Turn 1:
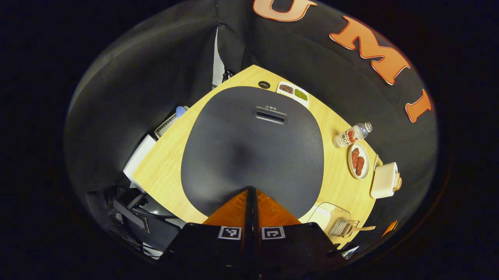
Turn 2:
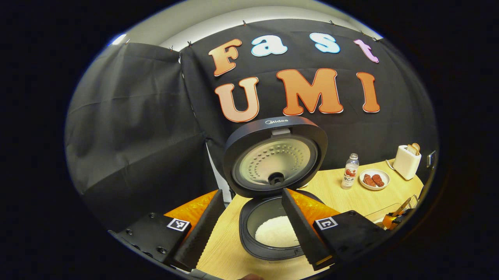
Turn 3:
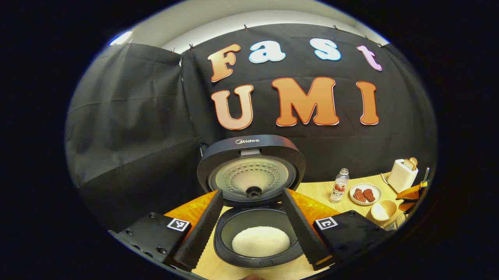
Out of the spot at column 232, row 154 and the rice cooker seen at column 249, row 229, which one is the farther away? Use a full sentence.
Of the spot at column 232, row 154 and the rice cooker seen at column 249, row 229, the one farther from the camera is the rice cooker seen at column 249, row 229.
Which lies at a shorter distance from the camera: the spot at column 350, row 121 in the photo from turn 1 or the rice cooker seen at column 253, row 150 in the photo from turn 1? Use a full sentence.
Between the spot at column 350, row 121 in the photo from turn 1 and the rice cooker seen at column 253, row 150 in the photo from turn 1, the one more in the foreground is the rice cooker seen at column 253, row 150 in the photo from turn 1.
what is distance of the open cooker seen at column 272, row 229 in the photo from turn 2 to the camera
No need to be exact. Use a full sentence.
The distance between the camera and the open cooker seen at column 272, row 229 in the photo from turn 2 comes out to 286 millimeters.
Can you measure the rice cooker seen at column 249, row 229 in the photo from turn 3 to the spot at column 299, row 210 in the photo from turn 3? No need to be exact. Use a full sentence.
The segment joining the rice cooker seen at column 249, row 229 in the photo from turn 3 and the spot at column 299, row 210 in the photo from turn 3 has a length of 352 millimeters.
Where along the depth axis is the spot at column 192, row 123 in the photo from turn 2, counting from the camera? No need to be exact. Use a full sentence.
The estimated depth of the spot at column 192, row 123 in the photo from turn 2 from the camera is 926 millimeters.
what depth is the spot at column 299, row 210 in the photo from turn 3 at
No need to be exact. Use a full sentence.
From the lens, the spot at column 299, row 210 in the photo from turn 3 is about 90 millimeters away.
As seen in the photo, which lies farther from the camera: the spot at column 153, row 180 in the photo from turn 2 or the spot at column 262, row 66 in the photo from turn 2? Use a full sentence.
Measured from the camera, the farther of the spot at column 153, row 180 in the photo from turn 2 and the spot at column 262, row 66 in the photo from turn 2 is the spot at column 262, row 66 in the photo from turn 2.
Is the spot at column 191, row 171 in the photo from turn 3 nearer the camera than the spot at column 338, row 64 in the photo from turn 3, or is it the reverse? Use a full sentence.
Of the spot at column 338, row 64 in the photo from turn 3 and the spot at column 191, row 171 in the photo from turn 3, the one nearer the lens is the spot at column 338, row 64 in the photo from turn 3.
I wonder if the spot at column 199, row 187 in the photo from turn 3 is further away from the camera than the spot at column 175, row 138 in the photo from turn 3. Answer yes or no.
Yes.
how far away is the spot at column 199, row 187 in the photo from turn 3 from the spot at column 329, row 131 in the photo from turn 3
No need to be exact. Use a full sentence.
A string stretched from the spot at column 329, row 131 in the photo from turn 3 to the spot at column 199, row 187 in the photo from turn 3 would measure 1135 millimeters.
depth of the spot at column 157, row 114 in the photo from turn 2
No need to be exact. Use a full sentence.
The spot at column 157, row 114 in the photo from turn 2 is at a depth of 617 millimeters.
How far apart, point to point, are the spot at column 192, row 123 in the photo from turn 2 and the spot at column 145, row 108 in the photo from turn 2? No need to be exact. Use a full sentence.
In the real scene, the spot at column 192, row 123 in the photo from turn 2 and the spot at column 145, row 108 in the photo from turn 2 are separated by 434 millimeters, point to point.
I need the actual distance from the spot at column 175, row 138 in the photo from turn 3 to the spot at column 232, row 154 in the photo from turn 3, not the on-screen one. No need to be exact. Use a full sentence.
A straight line from the spot at column 175, row 138 in the photo from turn 3 to the spot at column 232, row 154 in the photo from turn 3 would be 776 millimeters long.
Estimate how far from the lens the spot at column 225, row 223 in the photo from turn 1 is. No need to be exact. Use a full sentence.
Measured from the camera, the spot at column 225, row 223 in the photo from turn 1 is 73 millimeters away.
